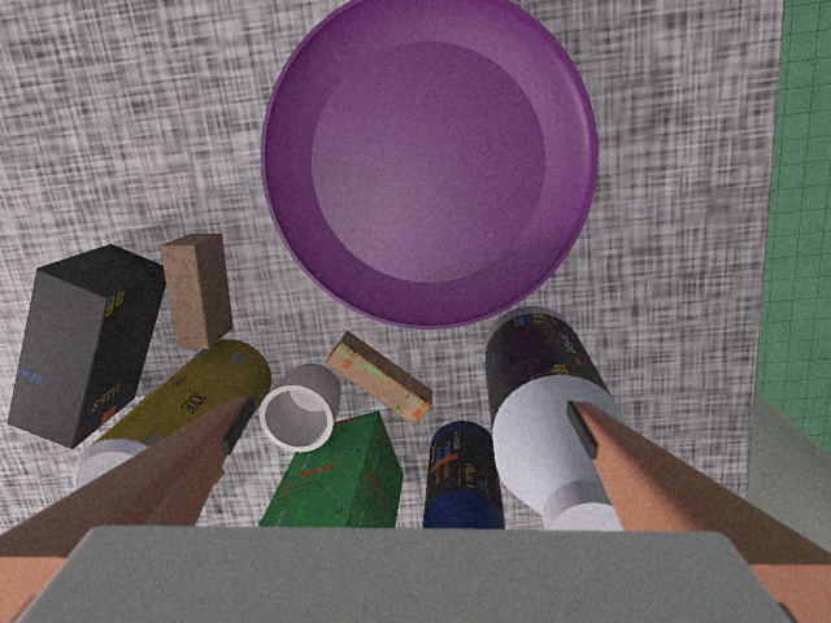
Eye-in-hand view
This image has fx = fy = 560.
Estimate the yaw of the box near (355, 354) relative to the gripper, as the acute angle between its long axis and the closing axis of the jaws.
36 degrees.
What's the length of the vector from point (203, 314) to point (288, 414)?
4 inches.
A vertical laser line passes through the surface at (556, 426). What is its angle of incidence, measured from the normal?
64 degrees.
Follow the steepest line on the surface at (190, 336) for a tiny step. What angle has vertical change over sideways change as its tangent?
0 degrees.
